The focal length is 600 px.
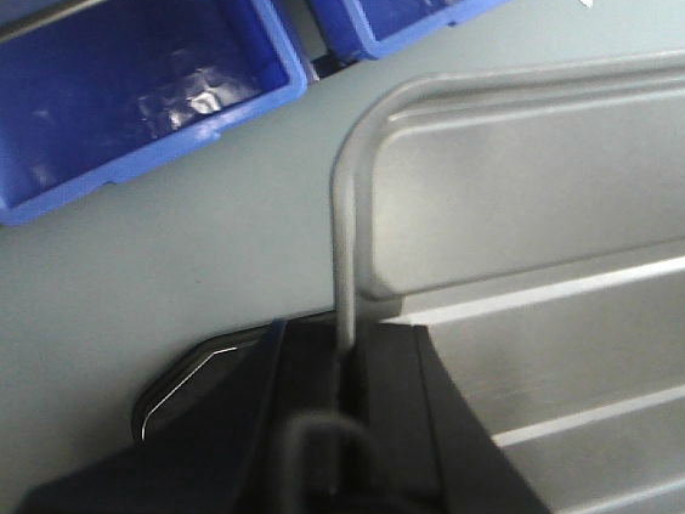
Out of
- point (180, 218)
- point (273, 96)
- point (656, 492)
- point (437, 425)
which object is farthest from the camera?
point (180, 218)

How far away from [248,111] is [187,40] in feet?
0.921

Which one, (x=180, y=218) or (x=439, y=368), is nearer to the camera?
(x=439, y=368)

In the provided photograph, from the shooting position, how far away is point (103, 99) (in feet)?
2.771

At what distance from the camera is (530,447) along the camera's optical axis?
196mm

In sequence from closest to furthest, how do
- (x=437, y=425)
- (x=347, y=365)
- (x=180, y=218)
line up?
1. (x=437, y=425)
2. (x=347, y=365)
3. (x=180, y=218)

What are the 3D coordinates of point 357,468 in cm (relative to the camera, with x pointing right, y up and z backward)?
(0.2, -2.9, -8.4)

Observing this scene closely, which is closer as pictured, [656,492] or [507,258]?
[507,258]

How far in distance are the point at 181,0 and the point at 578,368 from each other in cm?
80.7

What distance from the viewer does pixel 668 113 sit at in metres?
0.159

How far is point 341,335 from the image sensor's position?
4.58 inches

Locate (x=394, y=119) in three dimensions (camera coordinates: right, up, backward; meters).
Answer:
(0.012, 0.031, -0.132)

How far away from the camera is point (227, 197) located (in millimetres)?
942

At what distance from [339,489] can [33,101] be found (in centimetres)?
87.5

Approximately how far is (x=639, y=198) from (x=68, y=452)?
3.295ft

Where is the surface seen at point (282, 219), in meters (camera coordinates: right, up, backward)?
(-0.099, 0.062, -0.978)

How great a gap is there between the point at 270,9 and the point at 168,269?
1.530 ft

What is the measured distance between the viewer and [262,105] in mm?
646

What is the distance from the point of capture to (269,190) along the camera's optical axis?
0.959 meters

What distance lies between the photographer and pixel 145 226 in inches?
36.89

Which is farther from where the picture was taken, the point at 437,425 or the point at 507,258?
the point at 507,258

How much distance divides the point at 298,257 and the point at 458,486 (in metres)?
0.940

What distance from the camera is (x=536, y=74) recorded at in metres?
0.136
